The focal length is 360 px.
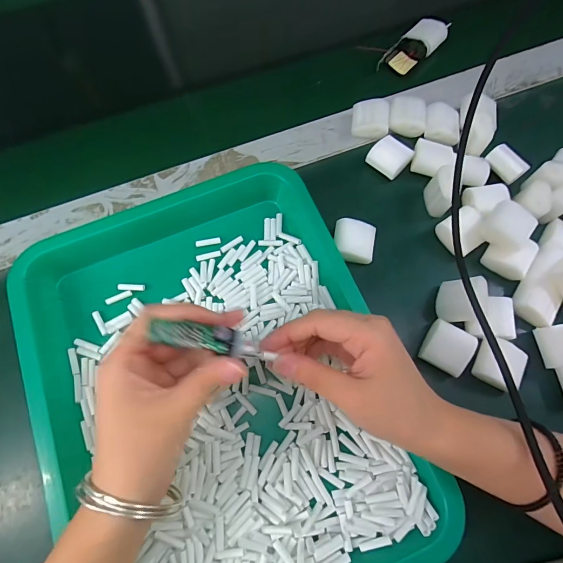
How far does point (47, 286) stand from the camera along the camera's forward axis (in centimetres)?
30.3

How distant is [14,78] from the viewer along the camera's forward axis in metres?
0.873

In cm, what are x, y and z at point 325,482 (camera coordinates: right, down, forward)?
(3.3, 15.1, 26.8)

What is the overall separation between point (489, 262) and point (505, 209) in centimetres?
4.7

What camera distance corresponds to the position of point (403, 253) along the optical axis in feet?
1.129

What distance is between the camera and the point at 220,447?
0.267 m

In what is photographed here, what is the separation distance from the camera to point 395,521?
0.246m

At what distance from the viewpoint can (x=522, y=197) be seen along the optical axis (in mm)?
316

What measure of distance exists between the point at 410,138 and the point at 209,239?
8.91 inches

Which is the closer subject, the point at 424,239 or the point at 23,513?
the point at 23,513

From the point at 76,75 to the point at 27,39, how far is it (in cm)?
11.9

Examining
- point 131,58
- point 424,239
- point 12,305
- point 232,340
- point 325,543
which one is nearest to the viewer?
point 232,340

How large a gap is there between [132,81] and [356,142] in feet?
3.060

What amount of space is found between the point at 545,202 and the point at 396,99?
0.170m

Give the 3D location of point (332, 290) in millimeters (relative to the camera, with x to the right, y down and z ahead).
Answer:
(43, 8, 300)

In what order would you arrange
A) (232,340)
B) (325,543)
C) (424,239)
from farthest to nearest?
(424,239) → (325,543) → (232,340)

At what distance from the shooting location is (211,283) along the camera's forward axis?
31.4cm

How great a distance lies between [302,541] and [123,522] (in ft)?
0.425

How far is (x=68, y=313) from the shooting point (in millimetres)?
311

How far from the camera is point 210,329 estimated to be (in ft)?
0.633

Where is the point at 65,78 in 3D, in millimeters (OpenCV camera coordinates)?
(-571, -537, 938)

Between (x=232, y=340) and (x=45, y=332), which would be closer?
(x=232, y=340)

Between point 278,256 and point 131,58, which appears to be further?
point 131,58
